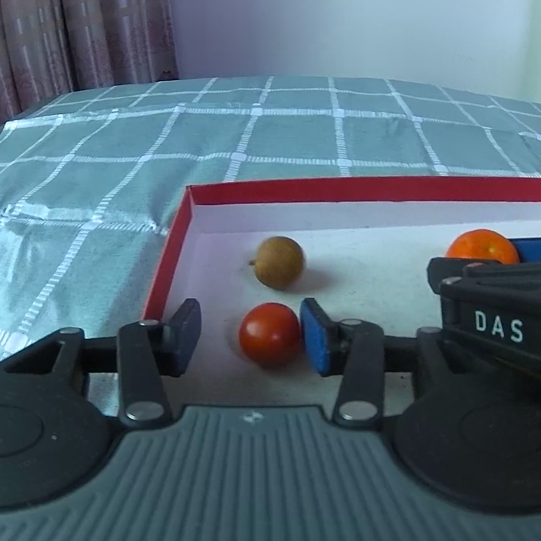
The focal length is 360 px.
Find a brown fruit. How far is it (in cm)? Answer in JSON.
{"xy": [279, 261], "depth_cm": 17.7}
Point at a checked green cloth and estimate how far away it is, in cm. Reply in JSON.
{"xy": [117, 182], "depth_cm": 28.9}
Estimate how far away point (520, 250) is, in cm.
15.6
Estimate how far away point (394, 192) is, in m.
0.21
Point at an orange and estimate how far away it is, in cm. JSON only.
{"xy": [482, 247], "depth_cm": 15.7}
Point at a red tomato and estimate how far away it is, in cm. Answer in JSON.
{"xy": [270, 334], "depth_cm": 14.3}
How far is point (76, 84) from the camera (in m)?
0.85
